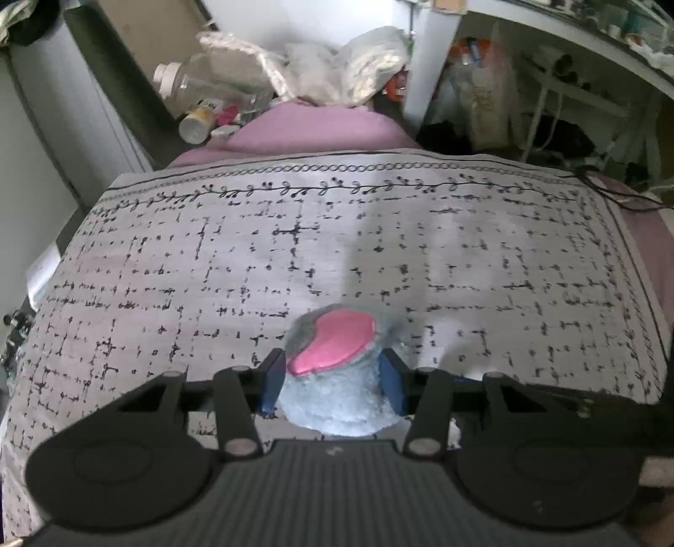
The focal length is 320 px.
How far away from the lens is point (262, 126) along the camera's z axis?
0.428 metres

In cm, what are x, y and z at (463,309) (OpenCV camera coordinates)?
(10.4, 2.3, 23.7)

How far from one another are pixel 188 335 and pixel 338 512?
0.245m

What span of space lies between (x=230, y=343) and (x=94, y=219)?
313 millimetres

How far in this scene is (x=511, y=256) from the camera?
0.263 m

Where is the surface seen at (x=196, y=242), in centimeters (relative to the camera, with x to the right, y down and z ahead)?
(-14.1, -4.0, 30.1)

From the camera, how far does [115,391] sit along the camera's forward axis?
225 mm

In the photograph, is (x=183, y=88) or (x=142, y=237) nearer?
(x=142, y=237)

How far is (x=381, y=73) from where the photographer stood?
43.5 cm

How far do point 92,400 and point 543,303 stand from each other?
0.426m

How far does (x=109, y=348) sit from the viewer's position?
247 millimetres

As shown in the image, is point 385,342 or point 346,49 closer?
point 385,342

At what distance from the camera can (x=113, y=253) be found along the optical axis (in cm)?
31.0

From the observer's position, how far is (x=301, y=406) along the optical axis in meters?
0.163

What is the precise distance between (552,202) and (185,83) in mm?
595

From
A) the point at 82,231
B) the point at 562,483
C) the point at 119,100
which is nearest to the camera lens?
the point at 562,483

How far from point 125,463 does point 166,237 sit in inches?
12.36

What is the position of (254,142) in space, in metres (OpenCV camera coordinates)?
(-0.118, -0.207, 0.424)

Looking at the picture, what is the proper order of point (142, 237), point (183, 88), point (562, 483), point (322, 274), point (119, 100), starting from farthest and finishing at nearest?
point (183, 88) > point (119, 100) > point (142, 237) > point (322, 274) > point (562, 483)

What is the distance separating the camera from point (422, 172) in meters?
0.327

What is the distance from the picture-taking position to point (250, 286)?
10.66 inches

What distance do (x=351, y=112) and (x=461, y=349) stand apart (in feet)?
1.224

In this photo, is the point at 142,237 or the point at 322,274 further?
the point at 142,237
